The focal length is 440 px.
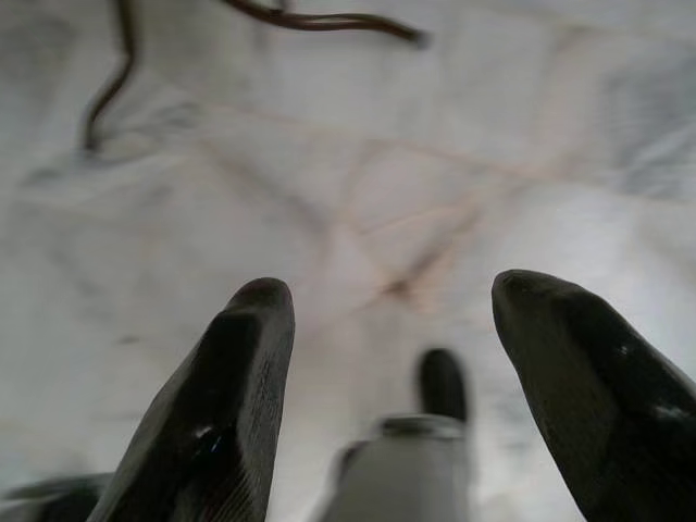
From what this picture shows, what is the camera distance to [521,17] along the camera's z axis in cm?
77.2

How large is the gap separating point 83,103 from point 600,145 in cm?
94.7

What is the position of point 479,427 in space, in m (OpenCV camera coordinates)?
(0.184, 0.236, 0.605)

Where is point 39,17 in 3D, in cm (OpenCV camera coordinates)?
(-63.8, -50.1, 90.7)

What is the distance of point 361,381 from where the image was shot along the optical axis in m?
0.649

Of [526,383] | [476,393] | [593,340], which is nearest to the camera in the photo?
[593,340]

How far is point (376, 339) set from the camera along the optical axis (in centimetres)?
65.3

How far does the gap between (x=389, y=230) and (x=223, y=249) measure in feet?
0.979

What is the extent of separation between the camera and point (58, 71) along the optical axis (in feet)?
2.876

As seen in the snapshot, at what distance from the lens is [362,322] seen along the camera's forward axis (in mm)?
664

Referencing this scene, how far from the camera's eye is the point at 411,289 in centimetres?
65.4

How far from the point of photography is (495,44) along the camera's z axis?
0.764 m

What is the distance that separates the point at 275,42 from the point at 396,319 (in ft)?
1.815

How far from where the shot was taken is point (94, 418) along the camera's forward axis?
76.8 cm

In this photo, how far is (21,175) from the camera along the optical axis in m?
0.863

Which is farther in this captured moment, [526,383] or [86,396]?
[86,396]

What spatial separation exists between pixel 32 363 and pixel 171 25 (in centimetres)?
69.3

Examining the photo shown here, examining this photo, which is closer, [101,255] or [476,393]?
[476,393]

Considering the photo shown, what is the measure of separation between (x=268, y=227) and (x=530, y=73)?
1.730ft

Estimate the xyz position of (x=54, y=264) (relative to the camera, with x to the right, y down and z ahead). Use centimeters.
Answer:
(-55.2, 1.2, 82.5)

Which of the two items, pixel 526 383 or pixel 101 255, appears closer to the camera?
pixel 526 383

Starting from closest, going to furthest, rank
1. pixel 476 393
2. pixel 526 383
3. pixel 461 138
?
pixel 526 383
pixel 476 393
pixel 461 138

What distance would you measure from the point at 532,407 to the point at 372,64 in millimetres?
785
